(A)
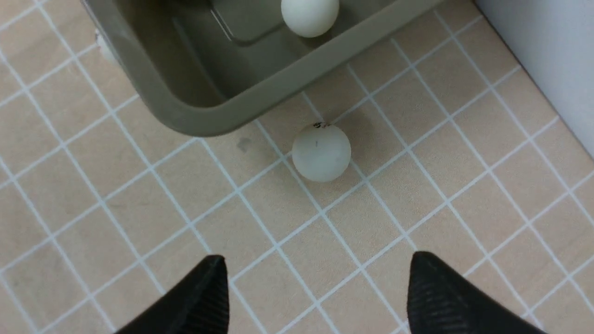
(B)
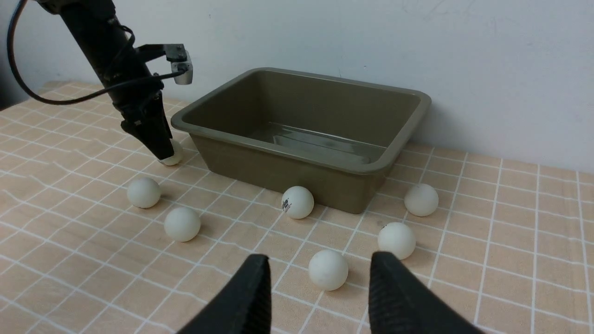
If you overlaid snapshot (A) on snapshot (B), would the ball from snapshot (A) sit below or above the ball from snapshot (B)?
above
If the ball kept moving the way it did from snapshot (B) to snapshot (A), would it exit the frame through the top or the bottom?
the top
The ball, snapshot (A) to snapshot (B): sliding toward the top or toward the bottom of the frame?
toward the bottom
